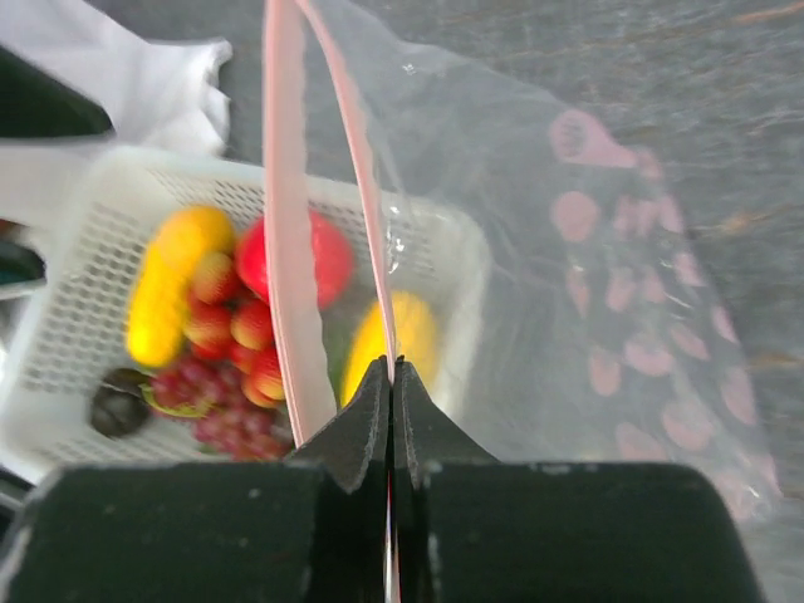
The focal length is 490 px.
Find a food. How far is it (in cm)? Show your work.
Pixel: (194, 233)
Endpoints: (133, 357), (210, 207)
Span in the image = sqrt((210 - 133)^2 + (357 - 207)^2) = 169 px
Actual span: about 14.7 cm
Distance from the camera = focal length * actual span / span in the image = 490 * 14.7 / 169 = 42.6 cm
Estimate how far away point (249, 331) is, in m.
0.365
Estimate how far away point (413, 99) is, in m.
0.439
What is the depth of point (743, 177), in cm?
35.6
